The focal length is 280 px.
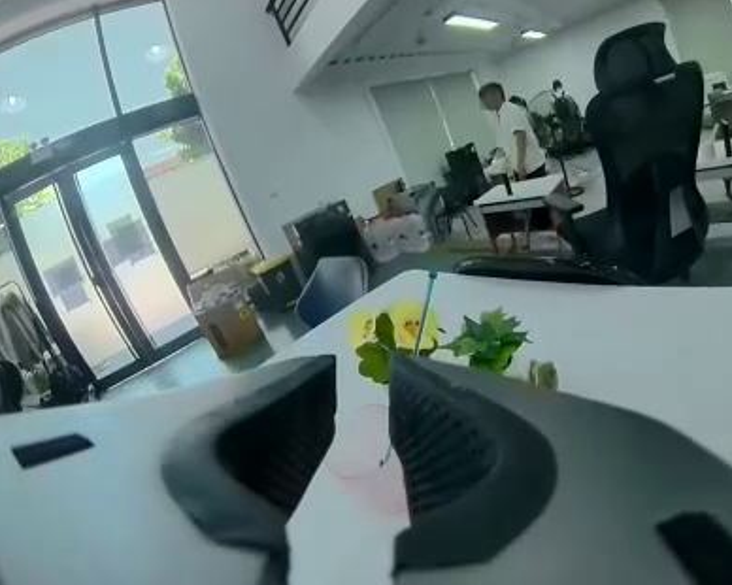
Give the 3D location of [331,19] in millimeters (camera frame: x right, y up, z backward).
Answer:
(-318, 2411, -1792)

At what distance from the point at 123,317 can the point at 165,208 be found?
1.281 m

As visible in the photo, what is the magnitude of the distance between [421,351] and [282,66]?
373.9 centimetres

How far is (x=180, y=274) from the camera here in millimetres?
2831

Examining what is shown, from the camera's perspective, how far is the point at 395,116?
362.9cm

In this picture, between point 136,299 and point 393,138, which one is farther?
point 393,138

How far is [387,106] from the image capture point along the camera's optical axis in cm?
353.3

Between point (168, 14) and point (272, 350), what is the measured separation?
3990mm

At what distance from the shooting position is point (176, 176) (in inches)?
102.21

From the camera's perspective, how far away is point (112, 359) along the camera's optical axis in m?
2.593

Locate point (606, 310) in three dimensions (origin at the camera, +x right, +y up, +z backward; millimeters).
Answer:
(335, -43, -341)

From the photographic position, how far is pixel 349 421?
0.394 m

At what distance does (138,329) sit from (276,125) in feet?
9.150

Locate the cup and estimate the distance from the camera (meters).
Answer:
[361,468], 0.318 meters

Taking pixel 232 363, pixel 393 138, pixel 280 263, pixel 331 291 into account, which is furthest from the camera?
pixel 393 138

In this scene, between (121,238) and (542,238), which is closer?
(542,238)

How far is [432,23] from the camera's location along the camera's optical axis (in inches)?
98.12

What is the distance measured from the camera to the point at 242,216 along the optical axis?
3040 millimetres
